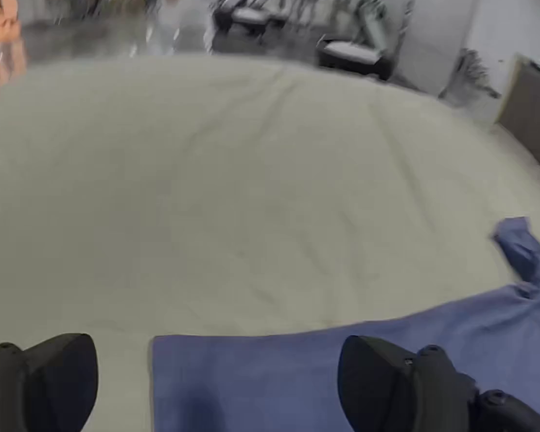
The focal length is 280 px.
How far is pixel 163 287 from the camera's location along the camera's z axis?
0.636 ft

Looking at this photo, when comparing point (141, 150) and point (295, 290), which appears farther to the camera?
point (141, 150)

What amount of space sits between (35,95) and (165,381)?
1.998 feet

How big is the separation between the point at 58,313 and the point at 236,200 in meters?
0.195

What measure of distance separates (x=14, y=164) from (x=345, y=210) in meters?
0.421

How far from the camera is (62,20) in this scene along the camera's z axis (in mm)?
3934

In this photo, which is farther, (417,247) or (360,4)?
(360,4)

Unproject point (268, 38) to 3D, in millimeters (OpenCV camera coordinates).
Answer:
(72, -2404, 3266)

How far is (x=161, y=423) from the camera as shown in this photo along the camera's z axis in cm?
12.8

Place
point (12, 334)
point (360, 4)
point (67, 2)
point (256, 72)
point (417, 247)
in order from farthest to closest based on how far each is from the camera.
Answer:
point (67, 2), point (360, 4), point (256, 72), point (417, 247), point (12, 334)

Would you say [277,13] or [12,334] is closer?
[12,334]

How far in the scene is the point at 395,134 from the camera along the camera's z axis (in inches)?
19.80

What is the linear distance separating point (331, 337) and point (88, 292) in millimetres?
188

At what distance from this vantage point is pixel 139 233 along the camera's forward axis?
22.4 cm

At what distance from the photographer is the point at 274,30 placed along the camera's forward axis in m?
3.844

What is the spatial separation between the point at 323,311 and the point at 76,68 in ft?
2.503

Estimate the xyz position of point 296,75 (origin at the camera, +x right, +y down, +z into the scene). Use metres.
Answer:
(0.078, -0.354, 0.646)

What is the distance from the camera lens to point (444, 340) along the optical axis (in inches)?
7.83

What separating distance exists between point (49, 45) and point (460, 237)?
15.113 feet

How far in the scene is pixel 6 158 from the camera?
0.827 feet

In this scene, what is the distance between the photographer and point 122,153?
0.980ft

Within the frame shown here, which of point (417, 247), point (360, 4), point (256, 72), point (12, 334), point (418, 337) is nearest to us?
point (12, 334)

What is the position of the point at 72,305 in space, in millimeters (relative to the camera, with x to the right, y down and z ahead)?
(-144, 69, 163)
